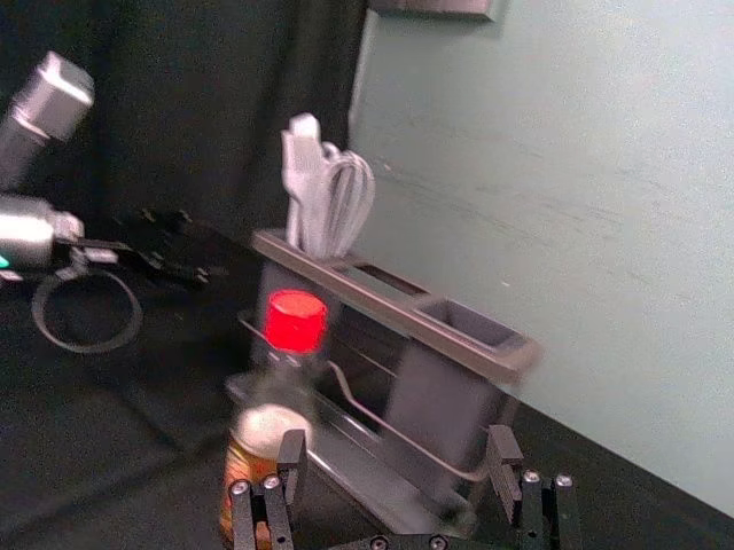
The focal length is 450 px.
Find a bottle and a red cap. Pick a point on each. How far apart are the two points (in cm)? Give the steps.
Bottle: pixel (281, 407), depth ~ 23.1 cm
Red cap: pixel (296, 314), depth ~ 22.6 cm
Difference across the image ~ 4.9 cm
Depth difference = 23.1 - 22.6 = 0.5 cm
Distance = sqrt(difference across the image**2 + depth difference**2) = sqrt(4.9**2 + 0.5**2) = 4.9 cm
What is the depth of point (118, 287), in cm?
56.3
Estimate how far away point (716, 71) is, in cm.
61.0
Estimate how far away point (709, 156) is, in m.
0.63
